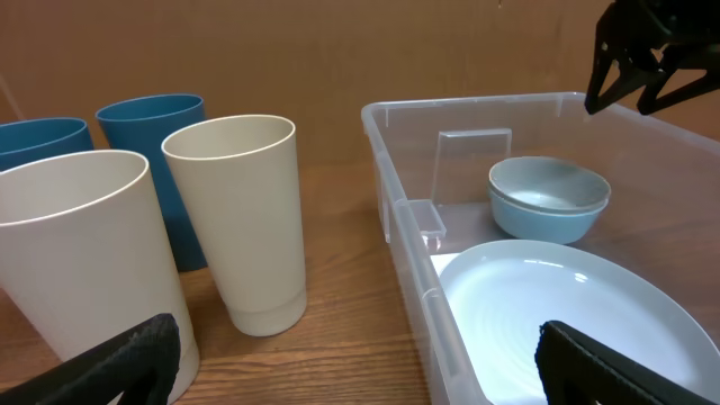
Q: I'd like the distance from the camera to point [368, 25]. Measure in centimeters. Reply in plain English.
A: It's about 52.4 centimeters away.
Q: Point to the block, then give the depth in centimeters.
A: No block in view, so I can't say.
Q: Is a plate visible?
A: Yes.
